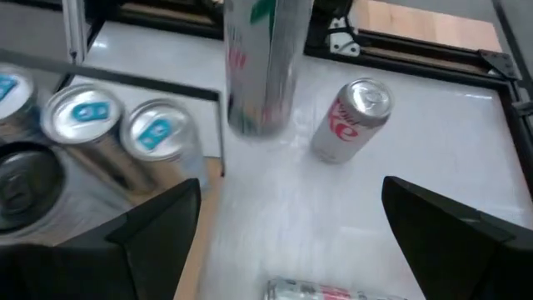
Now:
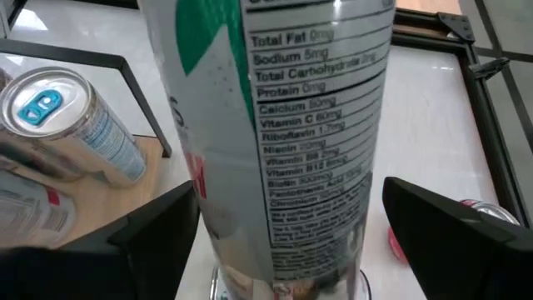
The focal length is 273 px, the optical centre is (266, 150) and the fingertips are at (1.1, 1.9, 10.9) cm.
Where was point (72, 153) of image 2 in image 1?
[164, 174]
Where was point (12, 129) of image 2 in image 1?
[131, 152]
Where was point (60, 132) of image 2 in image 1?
[169, 158]
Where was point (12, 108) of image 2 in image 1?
[131, 134]
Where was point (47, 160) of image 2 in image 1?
[132, 175]
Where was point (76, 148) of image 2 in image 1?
[172, 171]
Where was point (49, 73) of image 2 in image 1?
[159, 105]
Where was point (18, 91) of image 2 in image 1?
[135, 118]
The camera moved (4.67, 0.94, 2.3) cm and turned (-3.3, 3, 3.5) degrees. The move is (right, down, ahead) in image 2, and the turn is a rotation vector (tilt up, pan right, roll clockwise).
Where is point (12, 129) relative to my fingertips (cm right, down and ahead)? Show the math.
Match in image 1: (131, 152)
Lens distortion: small
Without the rotation = (131, 152) rotated by (3.3, -3, -3.5) degrees = (113, 145)
Disparity in x = 113 − 12 = 101 px
Pixels from centre = 113 − 266 = -153 px
Depth = (focal length × move right − pixels from centre × move ahead) / disparity = (273 × 4.67 − (-153) × 2.3) / 101 = (1274.91 − (-351.9)) / 101 = 1626.81 / 101 = 16.1 cm
Right of the camera = (x − centre x) × depth / focal length = (12 − 266) × 16.1 / 273 = -15.0 cm
Down from the camera = (y − centre y) × depth / focal length = (129 − 150) × 16.1 / 273 = -1.2 cm
From the fingertips = (right, down, depth) − fingertips = (-15.0, -1.2, 16.1) − (1.1, 1.9, 10.9) = (-16.1, -3.1, 5.2) cm
Would closing now pinch that exact spot? no
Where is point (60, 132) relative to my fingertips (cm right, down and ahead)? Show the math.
Match in image 1: (169, 158)
Lens distortion: small
Without the rotation = (169, 158) rotated by (3.3, -3, -3.5) degrees = (153, 149)
Disparity in x = 153 − 60 = 93 px
Pixels from centre = 153 − 266 = -113 px
Depth = (focal length × move right − pixels from centre × move ahead) / disparity = (273 × 4.67 − (-113) × 2.3) / 93 = (1274.91 − (-259.9)) / 93 = 1534.81 / 93 = 16.5 cm
Right of the camera = (x − centre x) × depth / focal length = (60 − 266) × 16.5 / 273 = -12.5 cm
Down from the camera = (y − centre y) × depth / focal length = (132 − 150) × 16.5 / 273 = -1.1 cm
From the fingertips = (right, down, depth) − fingertips = (-12.5, -1.1, 16.5) − (1.1, 1.9, 10.9) = (-13.6, -3.0, 5.6) cm
Would closing now pinch that exact spot? no
